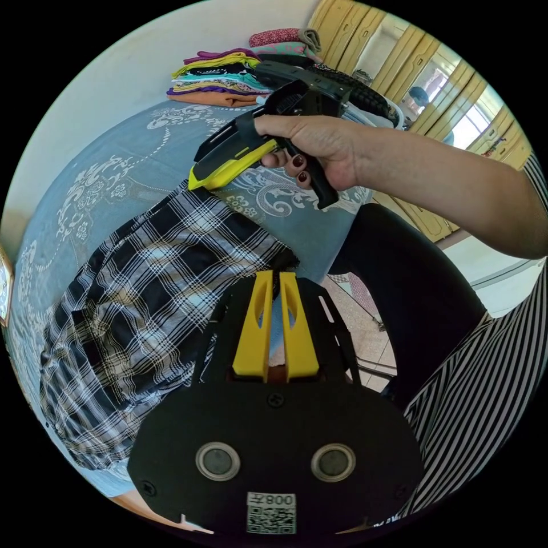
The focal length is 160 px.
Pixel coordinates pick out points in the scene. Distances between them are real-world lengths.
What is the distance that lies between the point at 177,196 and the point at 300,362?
33.6cm

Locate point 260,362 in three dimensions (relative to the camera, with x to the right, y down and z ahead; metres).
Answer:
(-0.007, 0.037, 0.065)

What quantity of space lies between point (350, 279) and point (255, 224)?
1.108 m

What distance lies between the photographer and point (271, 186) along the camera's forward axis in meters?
0.312

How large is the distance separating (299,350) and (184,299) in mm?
197

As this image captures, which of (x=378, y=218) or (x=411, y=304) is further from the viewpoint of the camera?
(x=378, y=218)

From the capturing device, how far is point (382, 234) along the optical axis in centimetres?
30.4

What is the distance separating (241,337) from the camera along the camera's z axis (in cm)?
7.4

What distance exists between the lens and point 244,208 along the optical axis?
0.921 feet

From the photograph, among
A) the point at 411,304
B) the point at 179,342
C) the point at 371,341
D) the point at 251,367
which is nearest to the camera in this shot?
the point at 251,367

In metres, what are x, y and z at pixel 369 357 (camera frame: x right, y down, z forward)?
(0.764, 0.648, 1.092)

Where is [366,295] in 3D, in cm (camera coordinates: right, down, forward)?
(72.4, 13.8, 117.5)

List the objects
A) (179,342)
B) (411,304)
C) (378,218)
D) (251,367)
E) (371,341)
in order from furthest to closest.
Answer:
1. (371,341)
2. (378,218)
3. (411,304)
4. (179,342)
5. (251,367)

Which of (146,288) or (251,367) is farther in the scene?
(146,288)

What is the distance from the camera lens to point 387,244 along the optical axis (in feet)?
0.972

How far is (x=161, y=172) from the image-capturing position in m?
0.277

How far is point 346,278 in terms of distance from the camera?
3.847 ft

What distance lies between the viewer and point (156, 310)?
7.54 inches

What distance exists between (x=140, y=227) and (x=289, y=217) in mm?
284

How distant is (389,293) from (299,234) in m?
0.236

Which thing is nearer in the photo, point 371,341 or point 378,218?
point 378,218

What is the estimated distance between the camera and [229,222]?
0.254 m

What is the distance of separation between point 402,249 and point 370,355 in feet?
3.925
